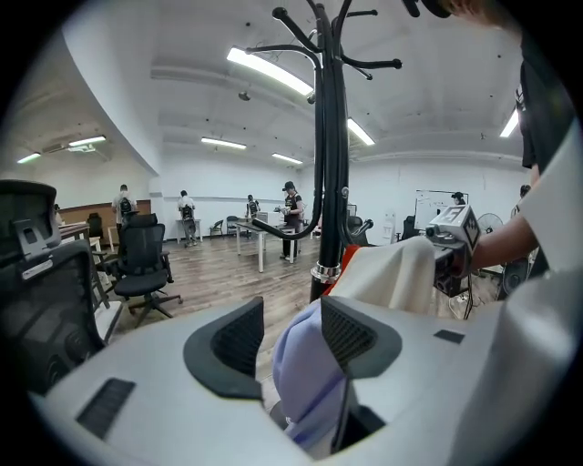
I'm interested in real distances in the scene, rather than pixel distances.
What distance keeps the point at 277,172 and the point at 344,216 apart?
19.174ft

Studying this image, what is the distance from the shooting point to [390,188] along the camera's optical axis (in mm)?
3414

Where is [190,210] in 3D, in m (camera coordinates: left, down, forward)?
(2.785, -0.599, 3.277)

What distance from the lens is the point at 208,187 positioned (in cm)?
397.0

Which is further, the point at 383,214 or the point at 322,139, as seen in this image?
the point at 383,214

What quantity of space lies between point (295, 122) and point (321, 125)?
3.939m

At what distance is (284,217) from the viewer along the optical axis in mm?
2795

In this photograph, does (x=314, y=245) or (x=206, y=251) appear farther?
(x=314, y=245)

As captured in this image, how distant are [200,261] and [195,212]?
91.15 inches

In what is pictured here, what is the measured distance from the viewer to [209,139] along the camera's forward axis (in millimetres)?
2636

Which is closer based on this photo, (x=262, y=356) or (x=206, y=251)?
(x=262, y=356)

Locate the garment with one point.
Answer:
(305, 382)

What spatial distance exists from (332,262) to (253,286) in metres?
1.858

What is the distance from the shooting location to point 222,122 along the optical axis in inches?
110.08

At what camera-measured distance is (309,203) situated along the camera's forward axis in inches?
225.41

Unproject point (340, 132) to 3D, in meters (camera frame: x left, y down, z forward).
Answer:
(-0.065, -0.133, 0.153)

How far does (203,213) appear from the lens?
13.350 feet

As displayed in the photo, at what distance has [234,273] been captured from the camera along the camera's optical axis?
83.63 inches
